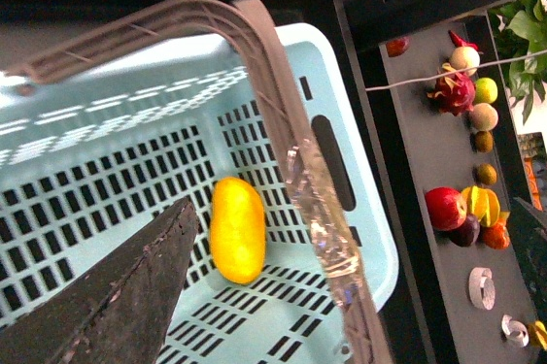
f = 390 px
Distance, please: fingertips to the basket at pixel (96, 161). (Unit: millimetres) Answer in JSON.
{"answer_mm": 375}

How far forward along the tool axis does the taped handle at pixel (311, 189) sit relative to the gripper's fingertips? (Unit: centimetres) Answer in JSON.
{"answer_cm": 5.5}

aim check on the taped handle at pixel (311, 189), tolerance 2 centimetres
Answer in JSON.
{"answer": false}

